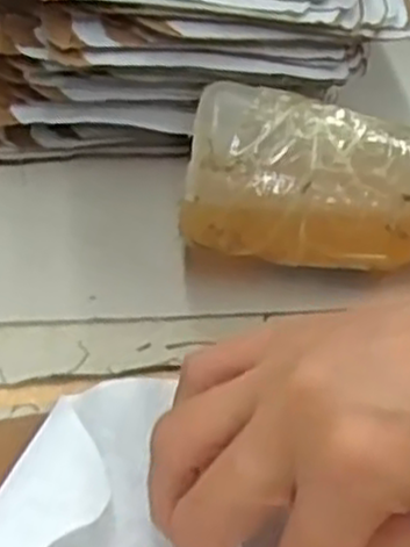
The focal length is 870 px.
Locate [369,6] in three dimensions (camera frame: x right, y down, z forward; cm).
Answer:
(6.9, -11.2, 35.1)

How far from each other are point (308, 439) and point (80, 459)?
0.279ft

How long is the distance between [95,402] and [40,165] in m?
0.12

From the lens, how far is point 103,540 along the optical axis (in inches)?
11.57

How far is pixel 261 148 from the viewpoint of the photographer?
317 mm

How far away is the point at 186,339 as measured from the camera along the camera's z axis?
33.6 cm

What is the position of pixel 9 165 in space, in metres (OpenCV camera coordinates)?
(-0.085, -0.048, 0.386)

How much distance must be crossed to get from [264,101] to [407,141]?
0.06 metres

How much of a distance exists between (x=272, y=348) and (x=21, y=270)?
5.23 inches

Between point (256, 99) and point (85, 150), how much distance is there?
92 mm

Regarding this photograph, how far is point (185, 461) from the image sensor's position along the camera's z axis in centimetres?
26.2

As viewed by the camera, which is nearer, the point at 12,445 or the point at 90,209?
the point at 12,445

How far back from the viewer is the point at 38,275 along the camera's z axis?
355mm

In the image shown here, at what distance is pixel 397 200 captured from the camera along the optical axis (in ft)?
1.04

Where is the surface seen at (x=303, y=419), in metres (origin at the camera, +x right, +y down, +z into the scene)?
(0.026, 0.038, 0.235)

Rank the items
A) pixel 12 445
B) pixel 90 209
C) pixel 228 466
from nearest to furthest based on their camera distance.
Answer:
pixel 228 466 → pixel 12 445 → pixel 90 209

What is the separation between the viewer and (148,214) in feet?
1.22

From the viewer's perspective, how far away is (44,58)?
346mm

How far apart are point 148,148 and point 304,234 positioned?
0.10m

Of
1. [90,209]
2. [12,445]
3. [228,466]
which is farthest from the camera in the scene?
[90,209]

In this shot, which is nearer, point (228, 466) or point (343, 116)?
point (228, 466)

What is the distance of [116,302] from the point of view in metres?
0.35

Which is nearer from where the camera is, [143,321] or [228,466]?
[228,466]
